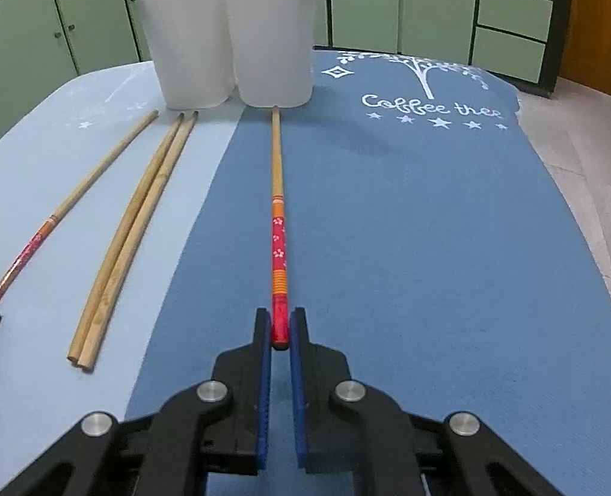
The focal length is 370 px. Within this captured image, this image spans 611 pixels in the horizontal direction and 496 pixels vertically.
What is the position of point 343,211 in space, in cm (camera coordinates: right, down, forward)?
(2.2, -2.1, 21.2)

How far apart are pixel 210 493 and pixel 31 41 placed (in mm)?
1666

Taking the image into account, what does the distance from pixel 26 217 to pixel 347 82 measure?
12.29 inches

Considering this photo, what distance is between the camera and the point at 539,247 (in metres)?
0.188

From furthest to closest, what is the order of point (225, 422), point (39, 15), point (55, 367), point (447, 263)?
point (39, 15) > point (447, 263) > point (55, 367) > point (225, 422)

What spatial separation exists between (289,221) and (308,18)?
6.75 inches

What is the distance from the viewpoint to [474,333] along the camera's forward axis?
0.155 m

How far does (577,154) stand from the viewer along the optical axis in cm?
114.5

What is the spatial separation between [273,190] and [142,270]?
3.51 inches

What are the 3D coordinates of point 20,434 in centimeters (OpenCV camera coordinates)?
(-13.1, 9.1, 11.7)

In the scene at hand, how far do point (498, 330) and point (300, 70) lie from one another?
9.62 inches

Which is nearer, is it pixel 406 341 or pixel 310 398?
pixel 310 398

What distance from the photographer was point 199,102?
0.306 m

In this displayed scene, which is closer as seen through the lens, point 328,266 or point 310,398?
point 310,398

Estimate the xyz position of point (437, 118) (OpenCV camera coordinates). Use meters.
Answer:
(0.114, -0.109, 0.287)

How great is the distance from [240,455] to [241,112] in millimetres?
289

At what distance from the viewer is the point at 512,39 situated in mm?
1344

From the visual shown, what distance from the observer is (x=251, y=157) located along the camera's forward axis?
0.253m

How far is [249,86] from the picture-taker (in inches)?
11.59

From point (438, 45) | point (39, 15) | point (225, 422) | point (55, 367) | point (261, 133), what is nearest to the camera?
point (225, 422)

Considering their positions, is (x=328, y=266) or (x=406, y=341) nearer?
(x=406, y=341)

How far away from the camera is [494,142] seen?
0.260 m

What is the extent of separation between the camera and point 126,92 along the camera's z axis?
35.8 centimetres
